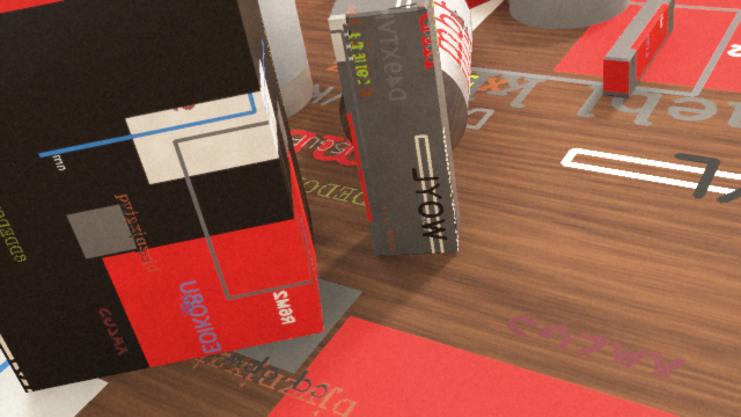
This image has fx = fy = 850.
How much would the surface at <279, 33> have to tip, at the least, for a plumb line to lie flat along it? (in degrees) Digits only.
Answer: 0
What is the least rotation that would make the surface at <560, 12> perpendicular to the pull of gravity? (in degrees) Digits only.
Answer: 90
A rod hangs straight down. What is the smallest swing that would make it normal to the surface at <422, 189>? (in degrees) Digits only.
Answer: 90
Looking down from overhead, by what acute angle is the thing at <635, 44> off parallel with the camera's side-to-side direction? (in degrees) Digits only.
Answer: 59
